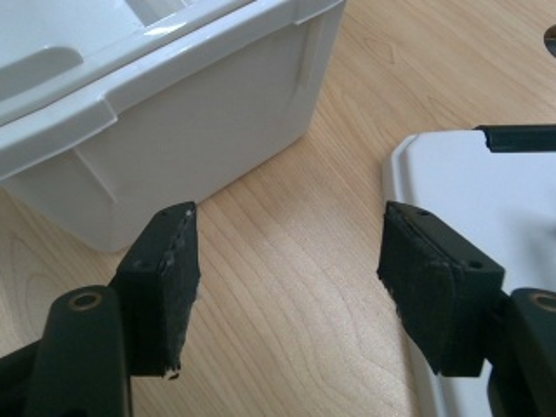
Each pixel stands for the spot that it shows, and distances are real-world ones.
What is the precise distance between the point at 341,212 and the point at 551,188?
11.8 cm

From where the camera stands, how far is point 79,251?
0.217 meters

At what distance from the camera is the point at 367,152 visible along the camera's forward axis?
25.7 cm

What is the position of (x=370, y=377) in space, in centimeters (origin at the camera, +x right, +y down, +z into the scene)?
(4.9, 8.9, 20.1)

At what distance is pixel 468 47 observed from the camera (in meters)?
0.303

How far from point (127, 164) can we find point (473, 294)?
128 millimetres

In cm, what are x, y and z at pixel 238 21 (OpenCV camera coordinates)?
(-1.3, -6.1, 12.2)

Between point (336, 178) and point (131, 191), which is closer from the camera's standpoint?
point (131, 191)

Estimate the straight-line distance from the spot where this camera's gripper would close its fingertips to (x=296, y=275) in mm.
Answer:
113

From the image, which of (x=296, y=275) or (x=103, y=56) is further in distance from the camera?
(x=296, y=275)

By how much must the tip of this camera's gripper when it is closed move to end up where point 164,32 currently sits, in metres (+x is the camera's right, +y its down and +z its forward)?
(-0.038, -0.060, 0.001)

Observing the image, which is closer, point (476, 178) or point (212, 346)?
point (212, 346)

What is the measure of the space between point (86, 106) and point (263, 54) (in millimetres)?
72

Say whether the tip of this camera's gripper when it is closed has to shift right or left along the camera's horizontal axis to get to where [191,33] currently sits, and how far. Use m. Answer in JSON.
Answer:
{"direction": "left", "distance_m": 0.030}

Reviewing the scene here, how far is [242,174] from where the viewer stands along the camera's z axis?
9.29 inches

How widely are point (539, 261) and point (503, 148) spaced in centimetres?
6.9

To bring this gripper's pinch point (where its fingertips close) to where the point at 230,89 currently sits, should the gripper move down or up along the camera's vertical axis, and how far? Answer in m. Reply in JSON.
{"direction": "up", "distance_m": 0.055}

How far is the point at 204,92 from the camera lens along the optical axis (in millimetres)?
143

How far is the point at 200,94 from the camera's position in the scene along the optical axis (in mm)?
143

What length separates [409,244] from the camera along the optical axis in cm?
8.7

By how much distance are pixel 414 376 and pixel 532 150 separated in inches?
5.90

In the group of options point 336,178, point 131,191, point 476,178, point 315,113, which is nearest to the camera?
point 131,191

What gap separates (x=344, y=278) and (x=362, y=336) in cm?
3.2

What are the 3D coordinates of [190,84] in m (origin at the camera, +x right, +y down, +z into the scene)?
(-0.032, -0.045, 0.134)

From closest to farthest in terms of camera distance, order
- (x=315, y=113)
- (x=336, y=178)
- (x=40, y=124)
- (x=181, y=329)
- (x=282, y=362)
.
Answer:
(x=181, y=329) < (x=40, y=124) < (x=282, y=362) < (x=336, y=178) < (x=315, y=113)

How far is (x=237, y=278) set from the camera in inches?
8.54

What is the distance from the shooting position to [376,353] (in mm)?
206
